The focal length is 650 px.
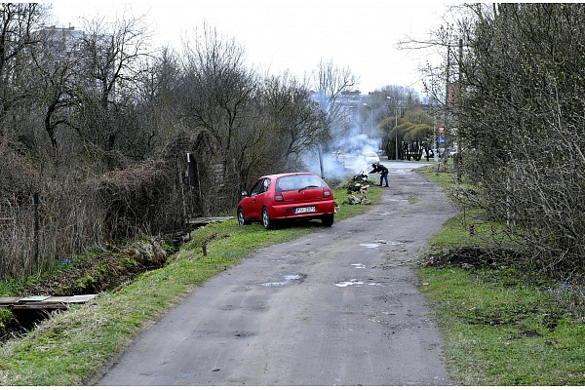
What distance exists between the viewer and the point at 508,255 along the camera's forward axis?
1080 cm

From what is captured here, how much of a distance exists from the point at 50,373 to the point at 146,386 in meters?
0.93

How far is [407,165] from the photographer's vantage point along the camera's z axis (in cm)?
6462

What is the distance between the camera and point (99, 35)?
27.0 metres

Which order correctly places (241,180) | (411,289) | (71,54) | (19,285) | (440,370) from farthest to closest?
1. (241,180)
2. (71,54)
3. (19,285)
4. (411,289)
5. (440,370)

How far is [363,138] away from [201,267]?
5512 centimetres

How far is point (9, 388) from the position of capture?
5363mm

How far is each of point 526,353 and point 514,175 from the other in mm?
4220

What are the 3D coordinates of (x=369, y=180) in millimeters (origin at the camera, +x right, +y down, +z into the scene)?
(4319, -798, 36875)

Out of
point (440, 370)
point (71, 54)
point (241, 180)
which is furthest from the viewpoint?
point (241, 180)

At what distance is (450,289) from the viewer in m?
9.73

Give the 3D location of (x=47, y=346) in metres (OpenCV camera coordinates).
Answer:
(-2.59, 1.60, 6.89)

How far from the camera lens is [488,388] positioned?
5285 mm

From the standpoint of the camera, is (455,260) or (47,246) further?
(47,246)

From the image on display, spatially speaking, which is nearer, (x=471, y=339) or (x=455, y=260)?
(x=471, y=339)

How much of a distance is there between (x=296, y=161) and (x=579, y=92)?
102 ft

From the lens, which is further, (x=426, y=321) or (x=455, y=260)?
(x=455, y=260)

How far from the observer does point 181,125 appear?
25.7 m

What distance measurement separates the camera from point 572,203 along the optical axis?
29.3 ft

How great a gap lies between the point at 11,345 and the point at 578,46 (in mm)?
9547

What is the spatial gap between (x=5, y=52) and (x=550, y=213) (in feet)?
64.5

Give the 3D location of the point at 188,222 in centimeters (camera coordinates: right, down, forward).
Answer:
(-358, 96, 2252)

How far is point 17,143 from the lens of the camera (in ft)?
66.2
